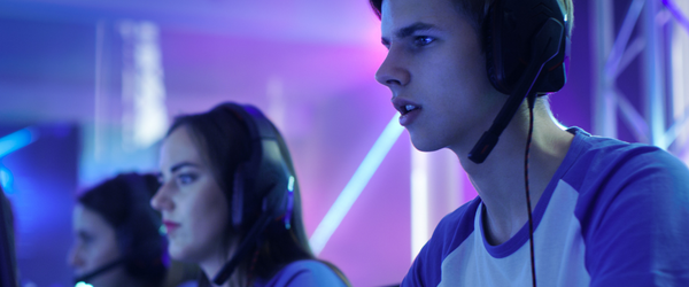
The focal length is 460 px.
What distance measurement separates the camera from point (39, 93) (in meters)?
2.29

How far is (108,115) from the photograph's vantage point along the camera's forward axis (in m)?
2.30

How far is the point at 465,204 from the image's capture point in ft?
2.80

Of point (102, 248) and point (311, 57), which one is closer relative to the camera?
point (102, 248)

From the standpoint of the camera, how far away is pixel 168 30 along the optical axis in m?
2.37

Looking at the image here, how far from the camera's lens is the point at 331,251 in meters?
2.50

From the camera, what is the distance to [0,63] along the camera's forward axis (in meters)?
2.24

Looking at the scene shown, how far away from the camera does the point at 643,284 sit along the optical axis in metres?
0.43

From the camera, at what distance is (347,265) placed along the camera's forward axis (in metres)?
2.55

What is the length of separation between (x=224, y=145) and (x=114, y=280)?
78 cm

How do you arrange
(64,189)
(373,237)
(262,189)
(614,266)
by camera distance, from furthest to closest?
(373,237), (64,189), (262,189), (614,266)

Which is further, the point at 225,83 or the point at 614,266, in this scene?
the point at 225,83

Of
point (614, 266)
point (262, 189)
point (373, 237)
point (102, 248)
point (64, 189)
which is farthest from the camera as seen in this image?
point (373, 237)

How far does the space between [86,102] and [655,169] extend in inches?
96.9

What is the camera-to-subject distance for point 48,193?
2254 mm

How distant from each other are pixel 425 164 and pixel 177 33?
5.26 feet

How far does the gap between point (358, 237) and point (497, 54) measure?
6.72ft

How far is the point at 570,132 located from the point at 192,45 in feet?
6.90

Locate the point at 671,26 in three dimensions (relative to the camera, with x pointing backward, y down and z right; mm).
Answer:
(-2371, -602, 1688)

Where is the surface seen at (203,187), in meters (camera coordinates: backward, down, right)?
(-1.24, 0.12, -0.38)

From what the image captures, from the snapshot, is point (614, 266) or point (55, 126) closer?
point (614, 266)

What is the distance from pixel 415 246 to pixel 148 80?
1.77 meters

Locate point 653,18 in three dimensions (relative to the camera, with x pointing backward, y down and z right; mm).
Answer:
(-2174, -590, 1466)
